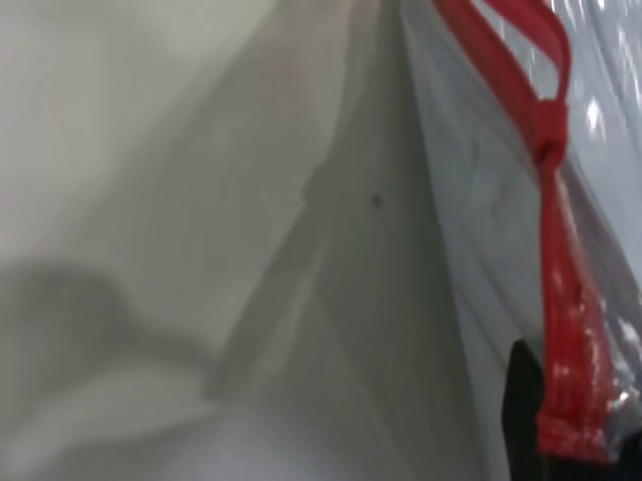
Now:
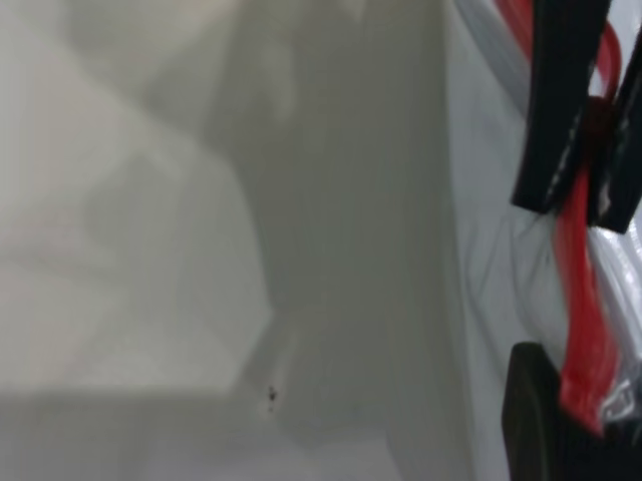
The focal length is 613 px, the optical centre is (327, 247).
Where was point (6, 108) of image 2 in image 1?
out of view
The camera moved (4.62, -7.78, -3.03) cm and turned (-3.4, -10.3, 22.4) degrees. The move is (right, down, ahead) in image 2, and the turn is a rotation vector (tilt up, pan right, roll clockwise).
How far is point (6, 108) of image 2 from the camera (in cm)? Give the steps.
In image 1: out of view, so can't triangulate
Depth by eye: about 19.4 cm
